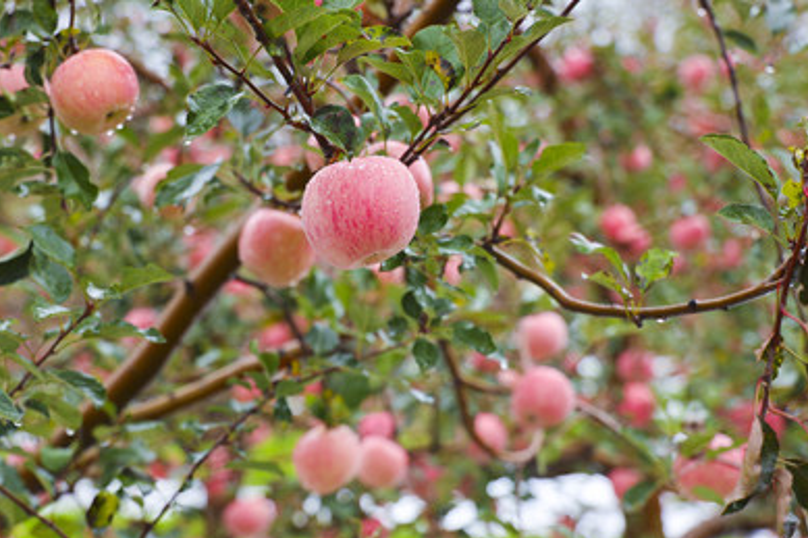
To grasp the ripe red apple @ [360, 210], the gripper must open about 3.4 inches.
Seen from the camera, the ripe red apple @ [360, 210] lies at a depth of 37.2 inches.
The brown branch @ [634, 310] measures 0.4 inches across.
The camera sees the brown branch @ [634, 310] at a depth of 41.4 inches.
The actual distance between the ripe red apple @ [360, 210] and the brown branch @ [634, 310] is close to 9.9 inches.
